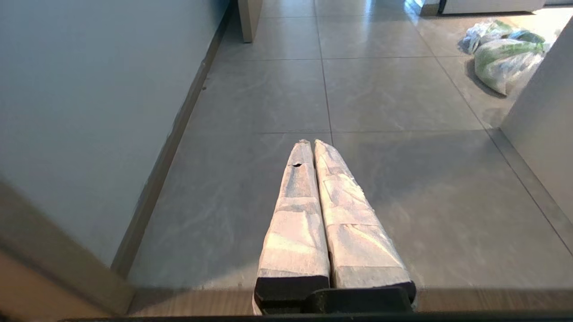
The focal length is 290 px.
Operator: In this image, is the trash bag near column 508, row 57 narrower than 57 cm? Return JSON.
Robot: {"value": true}
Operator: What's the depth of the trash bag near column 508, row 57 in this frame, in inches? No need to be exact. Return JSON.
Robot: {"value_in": 50}
